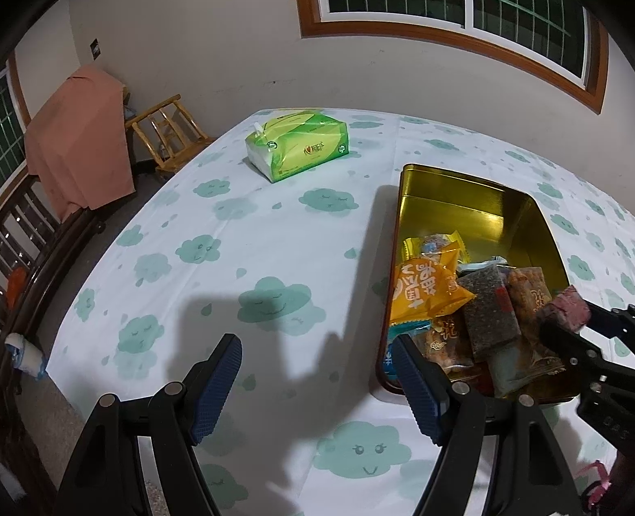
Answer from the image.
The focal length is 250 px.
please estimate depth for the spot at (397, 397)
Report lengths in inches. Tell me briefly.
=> 5.8 inches or so.
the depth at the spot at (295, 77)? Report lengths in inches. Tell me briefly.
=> About 40.0 inches.
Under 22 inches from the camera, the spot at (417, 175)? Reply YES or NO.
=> YES.
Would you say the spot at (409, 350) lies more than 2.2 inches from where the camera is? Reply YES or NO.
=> YES.
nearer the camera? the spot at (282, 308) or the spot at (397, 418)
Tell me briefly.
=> Going with the spot at (397, 418).
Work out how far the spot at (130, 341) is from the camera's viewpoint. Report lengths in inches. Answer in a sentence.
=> The spot at (130, 341) sits about 7.7 inches away.
